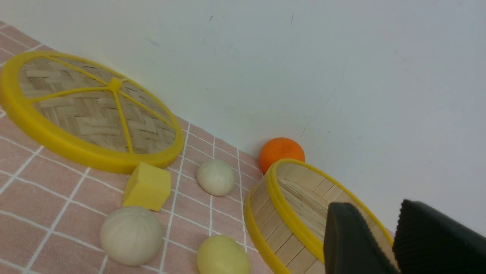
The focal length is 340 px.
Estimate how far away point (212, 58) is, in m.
0.54
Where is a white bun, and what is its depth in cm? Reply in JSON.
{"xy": [131, 236], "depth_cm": 28.8}
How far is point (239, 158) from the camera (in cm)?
59.5
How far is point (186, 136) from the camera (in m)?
0.55
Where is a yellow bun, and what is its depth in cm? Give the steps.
Position in the image: (223, 255)
Endpoints: (197, 254), (246, 254)
Apparent span = 246 - 197 = 49 px
Real span ≈ 5.0 cm
Distance = focal length · real span / apparent span = 340 · 5.0 / 49 = 34.7 cm
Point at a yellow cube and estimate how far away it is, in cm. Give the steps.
Position in the image: (147, 186)
Endpoints: (126, 183), (171, 190)
Apparent span = √((171 - 126)² + (190 - 183)²) = 46 px
Real span ≈ 4.9 cm
Distance = focal length · real span / apparent span = 340 · 4.9 / 46 = 36.2 cm
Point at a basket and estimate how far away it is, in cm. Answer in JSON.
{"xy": [263, 217], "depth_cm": 42.8}
